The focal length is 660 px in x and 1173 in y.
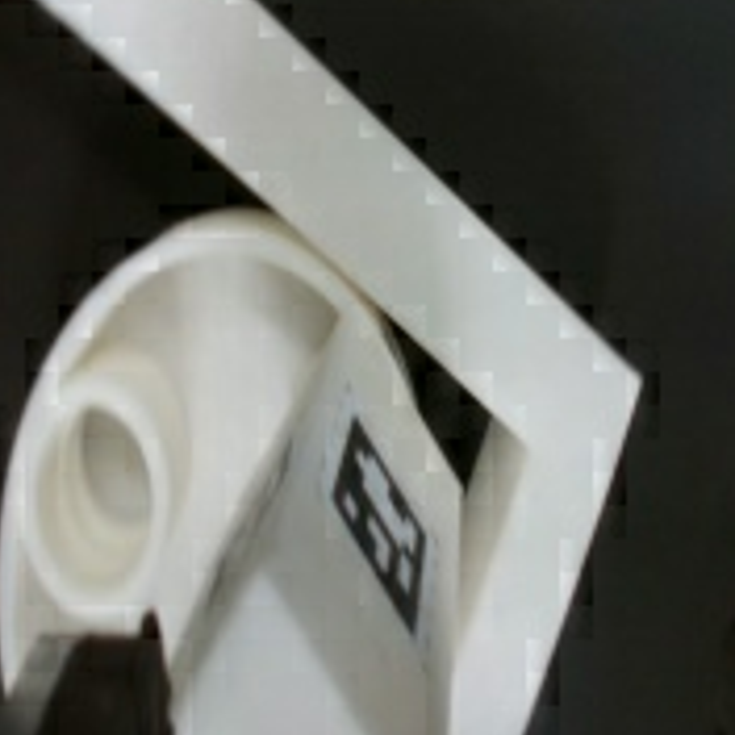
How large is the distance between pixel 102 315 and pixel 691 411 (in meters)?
0.157

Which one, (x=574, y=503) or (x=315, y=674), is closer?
(x=315, y=674)

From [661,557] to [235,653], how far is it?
148mm

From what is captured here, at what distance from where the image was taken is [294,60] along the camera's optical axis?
0.140 m

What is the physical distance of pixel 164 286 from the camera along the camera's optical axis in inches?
6.51

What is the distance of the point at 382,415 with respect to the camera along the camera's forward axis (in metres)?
0.136

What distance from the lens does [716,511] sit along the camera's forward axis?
19.2cm

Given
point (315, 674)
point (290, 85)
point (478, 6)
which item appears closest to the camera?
point (315, 674)

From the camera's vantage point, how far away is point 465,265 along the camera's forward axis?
0.149 meters

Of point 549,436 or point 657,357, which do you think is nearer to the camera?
point 549,436

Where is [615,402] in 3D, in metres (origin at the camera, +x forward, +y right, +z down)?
(0.156, 0.060, 0.005)

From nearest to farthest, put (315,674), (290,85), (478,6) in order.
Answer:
(315,674) → (290,85) → (478,6)

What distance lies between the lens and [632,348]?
0.606 ft

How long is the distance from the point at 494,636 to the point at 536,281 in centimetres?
5.0

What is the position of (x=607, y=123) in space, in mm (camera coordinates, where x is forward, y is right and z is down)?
(176, 65, -37)

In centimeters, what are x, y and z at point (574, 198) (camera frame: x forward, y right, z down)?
(17.8, 5.7, -2.6)

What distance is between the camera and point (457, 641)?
0.164m

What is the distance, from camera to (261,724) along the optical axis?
0.090 metres

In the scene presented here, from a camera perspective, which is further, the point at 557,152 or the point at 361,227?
the point at 557,152

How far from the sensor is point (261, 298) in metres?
0.167

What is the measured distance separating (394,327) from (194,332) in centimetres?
5.2

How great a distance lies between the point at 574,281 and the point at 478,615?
0.198 feet

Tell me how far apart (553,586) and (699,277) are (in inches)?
2.75
